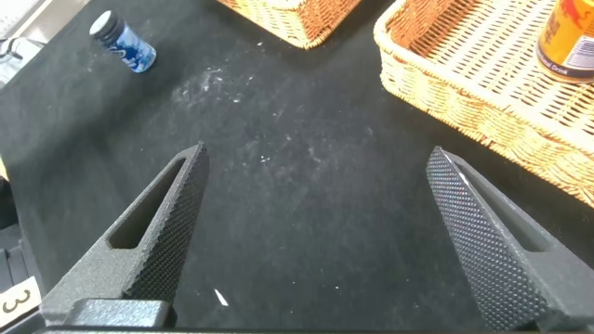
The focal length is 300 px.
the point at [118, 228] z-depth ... 0.09m.
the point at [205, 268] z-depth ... 0.31m.
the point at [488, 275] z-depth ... 0.08m.
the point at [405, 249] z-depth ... 0.26m.
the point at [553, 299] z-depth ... 0.06m.
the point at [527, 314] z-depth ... 0.07m.
